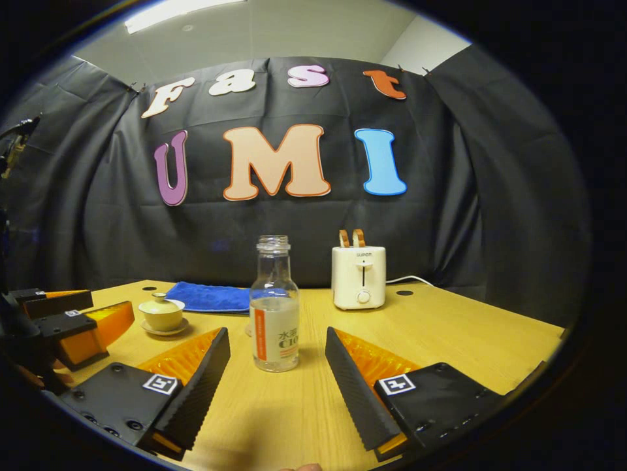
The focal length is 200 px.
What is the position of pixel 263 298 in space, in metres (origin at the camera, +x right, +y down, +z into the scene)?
(-0.056, 0.082, 0.211)

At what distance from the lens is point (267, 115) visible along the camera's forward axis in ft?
1.952

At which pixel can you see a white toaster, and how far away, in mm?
(360,277), 448 mm

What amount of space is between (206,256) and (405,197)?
76.2 centimetres

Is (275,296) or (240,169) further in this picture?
(240,169)

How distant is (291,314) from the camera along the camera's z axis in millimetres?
214

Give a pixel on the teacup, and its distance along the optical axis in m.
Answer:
(160, 316), 0.227 m

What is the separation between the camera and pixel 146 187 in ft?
1.786

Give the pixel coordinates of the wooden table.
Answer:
[450,333]

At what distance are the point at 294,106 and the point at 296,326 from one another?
804mm

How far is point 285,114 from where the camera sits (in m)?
0.602

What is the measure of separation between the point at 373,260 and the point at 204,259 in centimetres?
55.6

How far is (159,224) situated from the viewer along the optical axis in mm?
581

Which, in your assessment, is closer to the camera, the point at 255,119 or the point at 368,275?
the point at 368,275

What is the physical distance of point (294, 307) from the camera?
218mm

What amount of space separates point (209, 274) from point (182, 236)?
0.191 m

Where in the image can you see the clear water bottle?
(274, 303)

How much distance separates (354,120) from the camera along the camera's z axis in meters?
0.625

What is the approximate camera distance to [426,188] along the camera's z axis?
2.189 ft

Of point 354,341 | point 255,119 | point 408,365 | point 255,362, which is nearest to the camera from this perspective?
point 408,365

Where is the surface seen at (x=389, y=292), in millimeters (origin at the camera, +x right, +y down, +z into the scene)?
(258, 201, 590)
